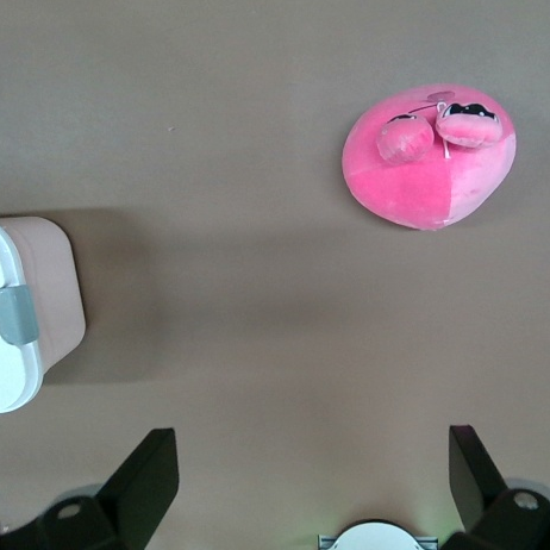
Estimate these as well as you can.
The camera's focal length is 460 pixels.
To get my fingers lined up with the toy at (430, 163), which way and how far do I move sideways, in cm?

9.5 centimeters right

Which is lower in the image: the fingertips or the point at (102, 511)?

The point at (102, 511)

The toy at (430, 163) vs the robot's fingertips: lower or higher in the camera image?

Higher

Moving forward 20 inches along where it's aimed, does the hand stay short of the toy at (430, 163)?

No

